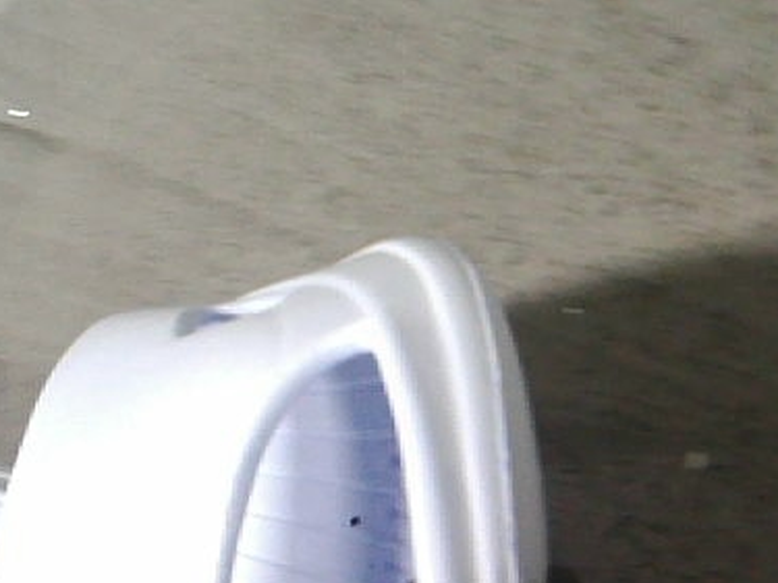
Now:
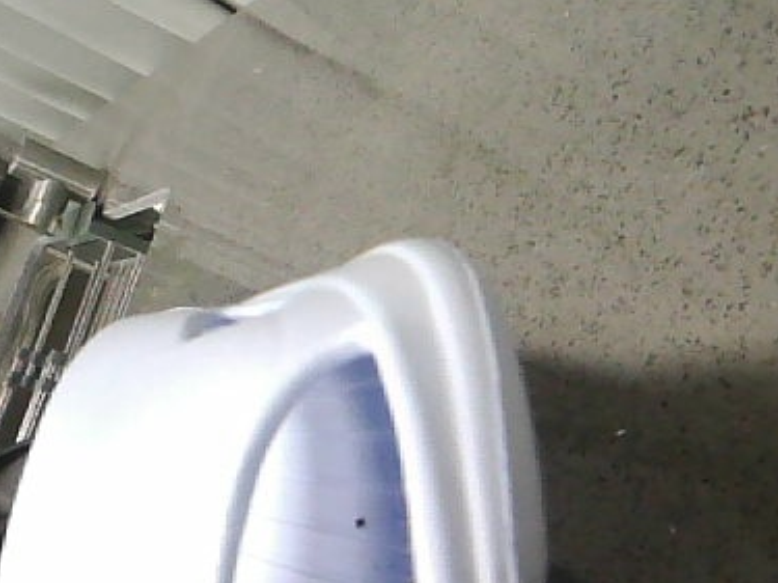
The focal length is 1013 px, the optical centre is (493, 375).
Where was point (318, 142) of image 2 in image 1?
out of view
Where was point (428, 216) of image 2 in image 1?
[95, 310]
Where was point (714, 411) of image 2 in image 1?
hidden
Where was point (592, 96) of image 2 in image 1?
[219, 180]
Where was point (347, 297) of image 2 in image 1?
moved
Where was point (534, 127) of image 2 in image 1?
[175, 213]
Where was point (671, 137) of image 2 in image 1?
[282, 221]
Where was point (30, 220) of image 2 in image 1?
out of view
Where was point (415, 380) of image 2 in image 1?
moved
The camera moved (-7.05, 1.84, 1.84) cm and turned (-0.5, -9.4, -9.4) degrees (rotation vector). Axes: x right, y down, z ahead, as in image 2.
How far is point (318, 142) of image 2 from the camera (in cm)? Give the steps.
In image 1: out of view, so can't triangulate
Depth ~ 67.2 cm
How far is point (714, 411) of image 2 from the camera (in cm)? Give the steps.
In image 1: hidden, so can't triangulate
Depth ~ 30.8 cm
